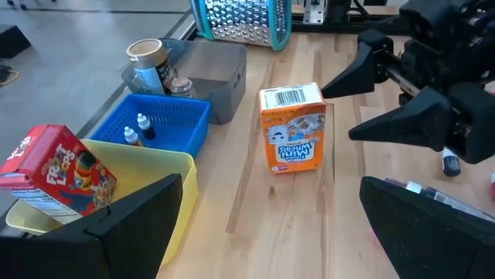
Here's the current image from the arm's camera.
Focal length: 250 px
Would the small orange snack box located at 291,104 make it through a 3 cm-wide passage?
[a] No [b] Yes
a

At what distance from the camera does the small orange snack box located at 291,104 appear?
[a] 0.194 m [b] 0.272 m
b

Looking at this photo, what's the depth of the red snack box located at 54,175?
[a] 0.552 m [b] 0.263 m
b

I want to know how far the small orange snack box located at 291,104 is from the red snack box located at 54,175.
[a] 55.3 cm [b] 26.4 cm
b

